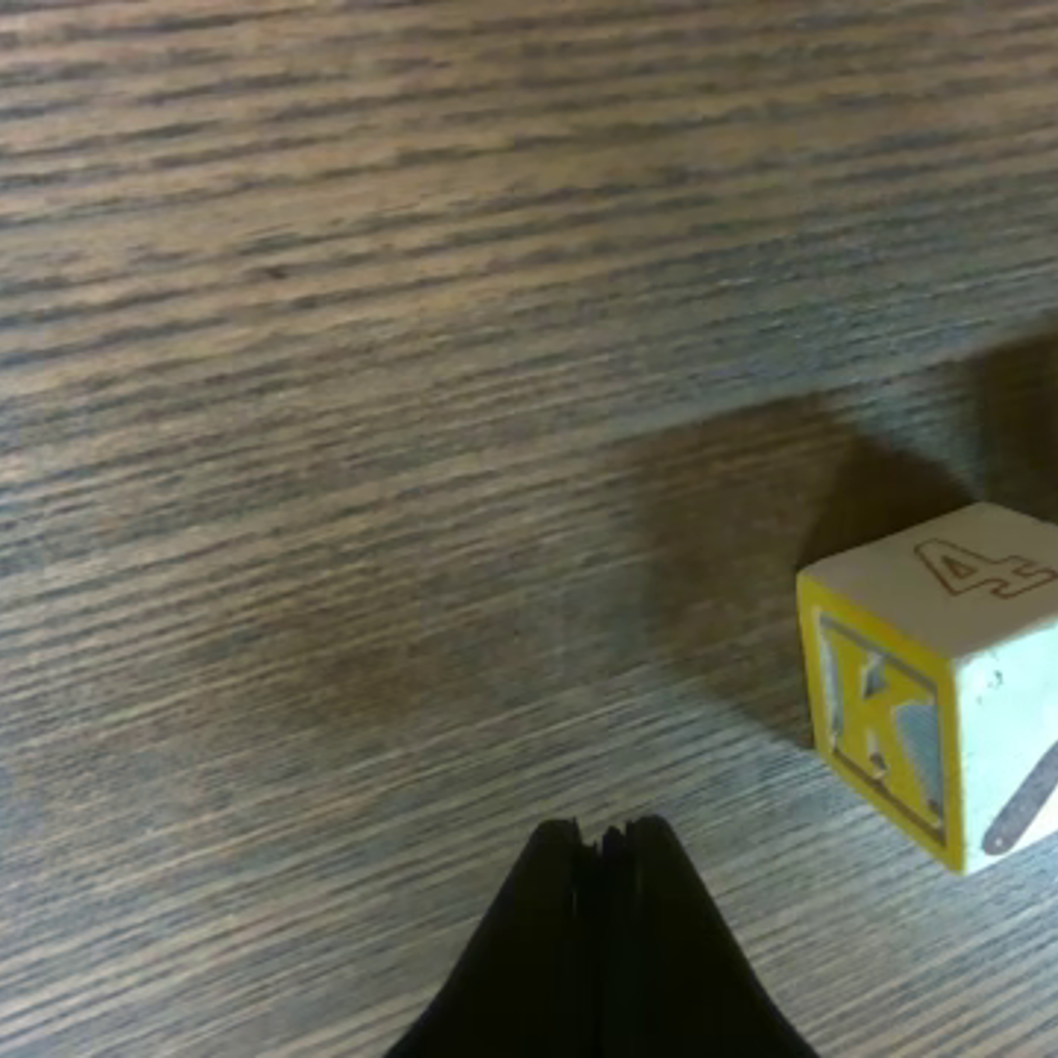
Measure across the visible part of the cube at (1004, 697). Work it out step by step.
Physical size ≈ 4.0 cm
Edge pixels: (939, 518), (1052, 830)
Size in pixels = √((1052 − 939)² + (830 − 518)²) = 332 px
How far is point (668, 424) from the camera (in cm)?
10.9
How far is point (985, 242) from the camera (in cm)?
11.9
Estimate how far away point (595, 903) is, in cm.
8.3
